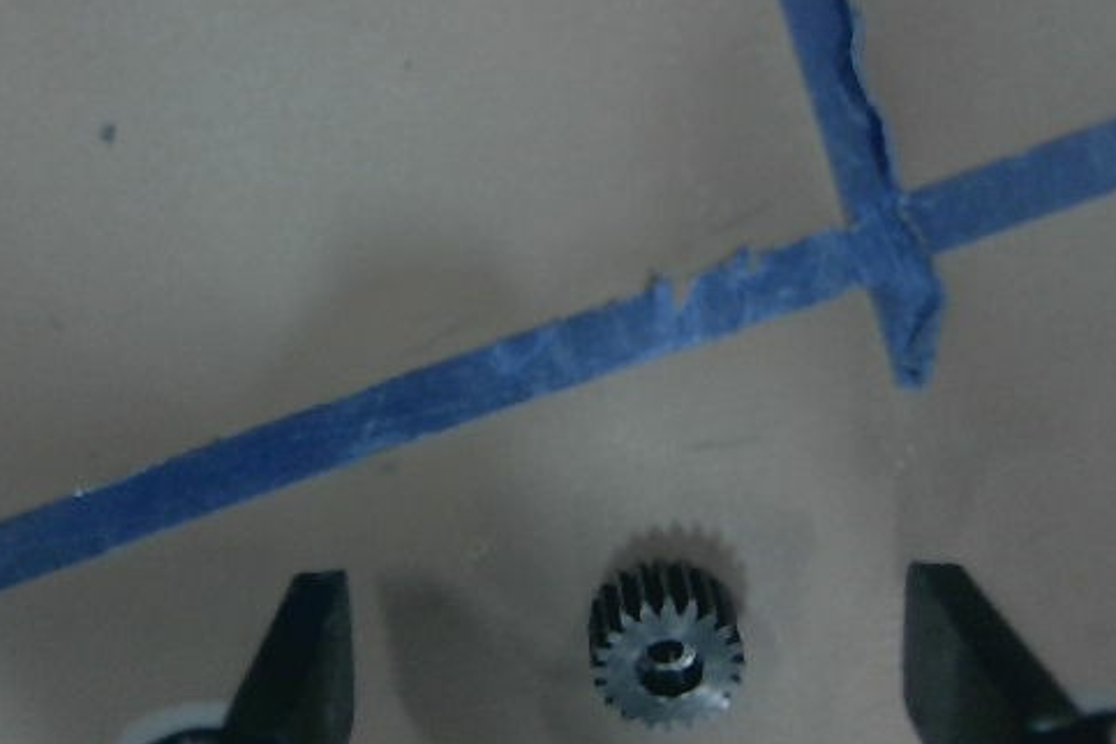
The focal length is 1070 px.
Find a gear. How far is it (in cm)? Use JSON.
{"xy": [664, 634], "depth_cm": 15.4}
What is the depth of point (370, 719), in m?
0.17
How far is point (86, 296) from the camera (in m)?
0.15
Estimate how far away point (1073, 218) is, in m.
0.15
